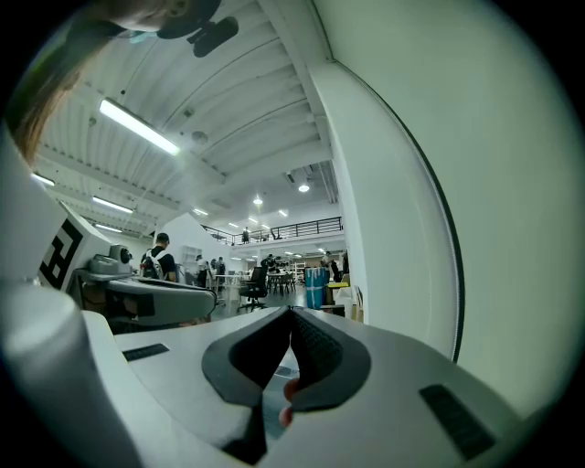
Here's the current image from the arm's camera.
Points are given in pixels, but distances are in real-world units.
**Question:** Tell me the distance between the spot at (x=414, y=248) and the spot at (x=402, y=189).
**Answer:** 0.5 ft

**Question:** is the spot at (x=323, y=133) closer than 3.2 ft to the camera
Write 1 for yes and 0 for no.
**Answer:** 0

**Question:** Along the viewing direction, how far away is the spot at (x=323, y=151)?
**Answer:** 5.8 ft

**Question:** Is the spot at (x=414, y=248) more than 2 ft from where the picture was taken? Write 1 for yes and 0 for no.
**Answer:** 0

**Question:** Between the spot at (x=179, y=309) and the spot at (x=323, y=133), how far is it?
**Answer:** 6.9 ft

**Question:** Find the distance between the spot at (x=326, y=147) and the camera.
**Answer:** 5.7 ft

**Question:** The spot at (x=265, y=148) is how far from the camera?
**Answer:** 6.2 ft

